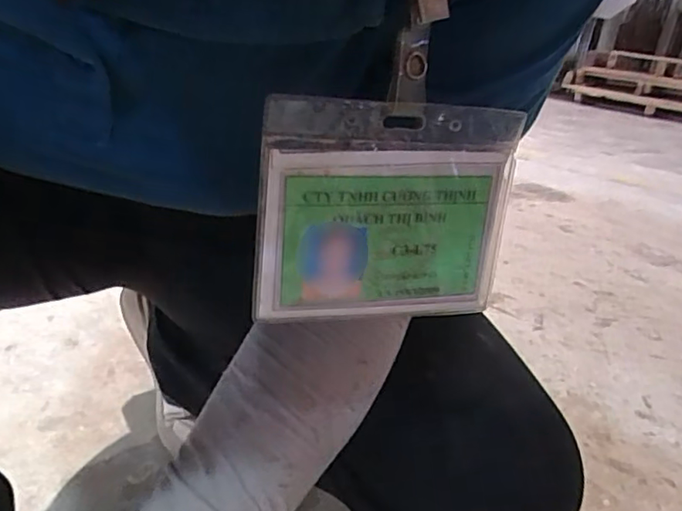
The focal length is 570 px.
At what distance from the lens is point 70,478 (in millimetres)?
525

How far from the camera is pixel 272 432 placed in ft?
0.88

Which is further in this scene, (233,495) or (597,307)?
(597,307)

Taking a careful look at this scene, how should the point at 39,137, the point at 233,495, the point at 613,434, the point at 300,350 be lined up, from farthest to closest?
the point at 613,434 > the point at 300,350 > the point at 233,495 > the point at 39,137

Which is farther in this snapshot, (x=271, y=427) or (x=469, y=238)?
(x=271, y=427)

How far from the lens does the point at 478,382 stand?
1.171 ft

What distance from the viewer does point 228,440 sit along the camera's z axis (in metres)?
0.27

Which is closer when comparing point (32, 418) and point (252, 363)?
point (252, 363)

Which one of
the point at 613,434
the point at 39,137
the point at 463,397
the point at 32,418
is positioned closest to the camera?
the point at 39,137

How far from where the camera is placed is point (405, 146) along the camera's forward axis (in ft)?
0.68

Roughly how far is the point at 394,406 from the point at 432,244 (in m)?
0.17

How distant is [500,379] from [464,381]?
2.9cm

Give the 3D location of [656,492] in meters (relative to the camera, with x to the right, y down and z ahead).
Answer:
(0.330, 0.249, 0.596)

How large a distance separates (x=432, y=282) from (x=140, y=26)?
14.0 centimetres

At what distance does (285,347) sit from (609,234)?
1320 mm

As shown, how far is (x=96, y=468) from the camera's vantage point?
0.54 metres

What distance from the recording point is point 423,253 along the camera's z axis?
225 mm

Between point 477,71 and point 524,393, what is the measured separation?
9.05 inches

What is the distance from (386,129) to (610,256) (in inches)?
47.47

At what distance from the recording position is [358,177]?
207mm

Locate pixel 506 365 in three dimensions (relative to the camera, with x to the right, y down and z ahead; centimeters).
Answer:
(10.9, 7.3, 37.7)

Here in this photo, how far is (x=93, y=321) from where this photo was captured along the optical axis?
75.6 centimetres

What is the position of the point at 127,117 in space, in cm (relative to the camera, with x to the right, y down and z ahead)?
(-7.9, -5.1, 21.2)
